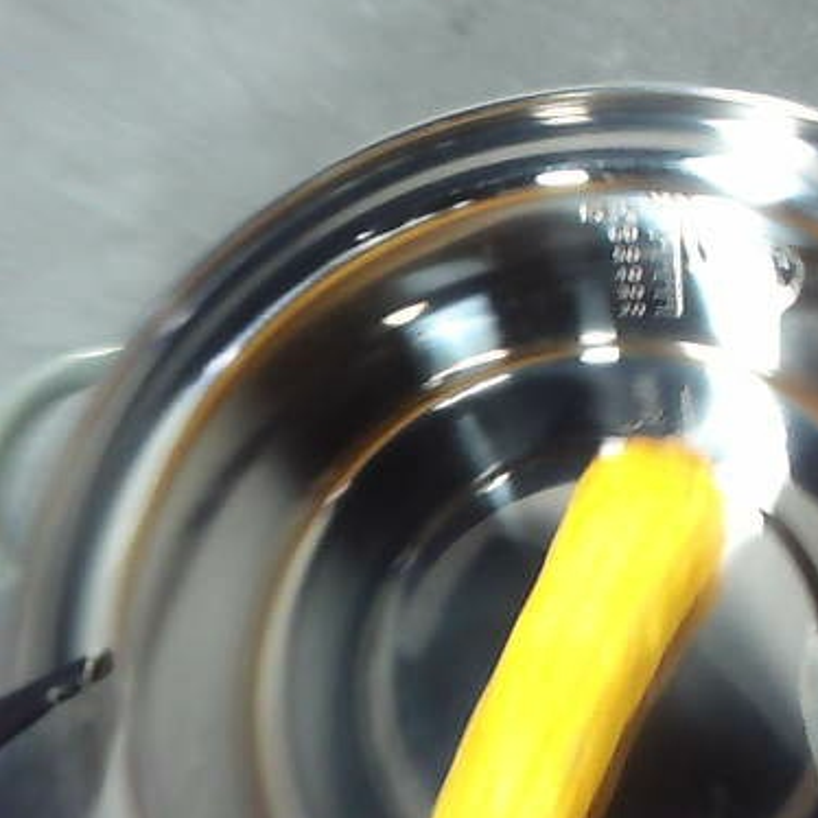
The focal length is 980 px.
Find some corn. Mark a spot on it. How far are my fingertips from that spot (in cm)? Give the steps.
Where the fingertips would meet: pixel (469, 677), depth: about 13.4 cm
Corn: pixel (630, 567), depth: about 23.2 cm
Forward = object depth - fingertip depth = 23.2 - 13.4 = 9.8 cm
Right of the fingertips: about 3.8 cm
Down from the fingertips: about -0.7 cm
Distance = sqrt(forward^2 + right^2 + down^2) = sqrt(9.8^2 + 3.8^2 + (-0.7)^2) = 10.5 cm
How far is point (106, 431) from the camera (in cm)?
21.9
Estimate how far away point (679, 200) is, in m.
0.235
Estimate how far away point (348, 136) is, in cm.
42.9
